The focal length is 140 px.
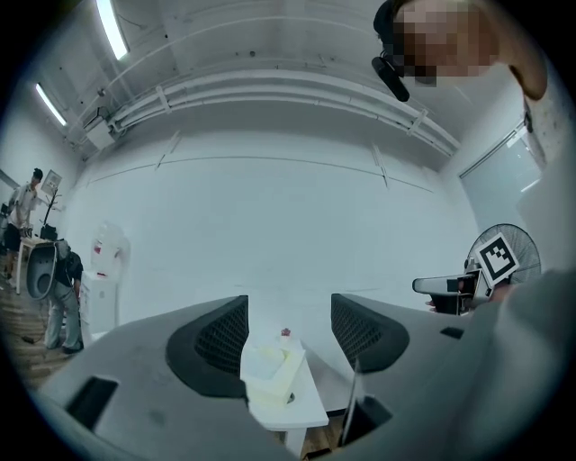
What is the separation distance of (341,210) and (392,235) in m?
0.525

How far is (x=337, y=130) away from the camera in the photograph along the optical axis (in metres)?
1.478

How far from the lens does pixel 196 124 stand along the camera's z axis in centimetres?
134.7

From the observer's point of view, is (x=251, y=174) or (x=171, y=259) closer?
(x=171, y=259)

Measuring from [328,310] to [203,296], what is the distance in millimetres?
814

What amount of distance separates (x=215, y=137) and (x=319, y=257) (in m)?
1.666

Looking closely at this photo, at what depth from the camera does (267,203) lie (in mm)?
1015

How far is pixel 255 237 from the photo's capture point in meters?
0.918

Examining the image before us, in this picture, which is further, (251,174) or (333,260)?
(251,174)

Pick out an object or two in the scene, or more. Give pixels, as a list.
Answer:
- folder [270, 373]

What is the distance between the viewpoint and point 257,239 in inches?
36.05

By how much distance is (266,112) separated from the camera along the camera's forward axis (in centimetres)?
146.7

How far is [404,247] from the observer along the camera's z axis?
0.993 m

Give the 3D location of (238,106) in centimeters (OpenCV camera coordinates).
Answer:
(-70.6, -170.4, 143.3)

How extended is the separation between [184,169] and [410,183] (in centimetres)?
250.1

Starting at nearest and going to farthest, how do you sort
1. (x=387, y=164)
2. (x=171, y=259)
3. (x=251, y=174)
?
(x=171, y=259) < (x=251, y=174) < (x=387, y=164)

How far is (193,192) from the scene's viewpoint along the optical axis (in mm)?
999

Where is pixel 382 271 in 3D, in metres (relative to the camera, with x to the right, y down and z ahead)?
(0.707, 0.323, 0.905)
